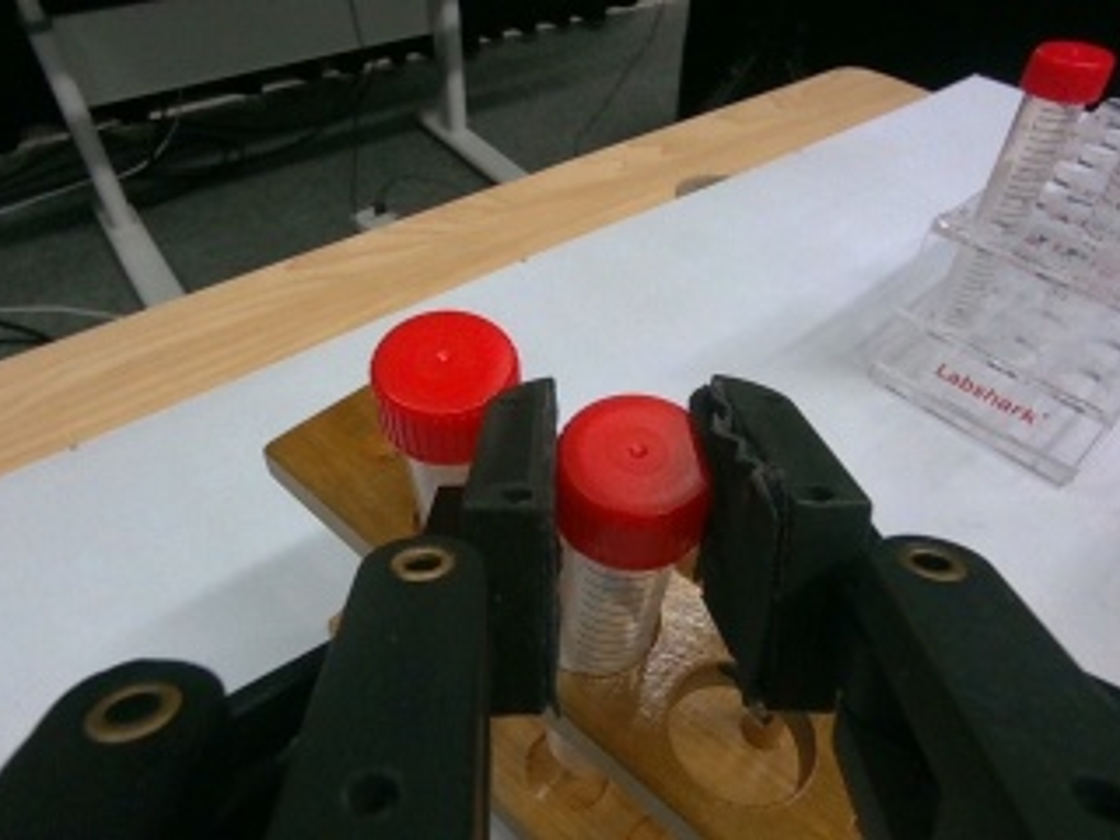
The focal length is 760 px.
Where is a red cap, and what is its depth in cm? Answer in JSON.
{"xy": [635, 488], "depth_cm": 8.1}
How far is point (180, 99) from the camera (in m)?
1.847
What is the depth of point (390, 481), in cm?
15.0
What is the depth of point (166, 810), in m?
0.050
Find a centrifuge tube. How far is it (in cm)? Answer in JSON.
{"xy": [1069, 71], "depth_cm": 21.2}
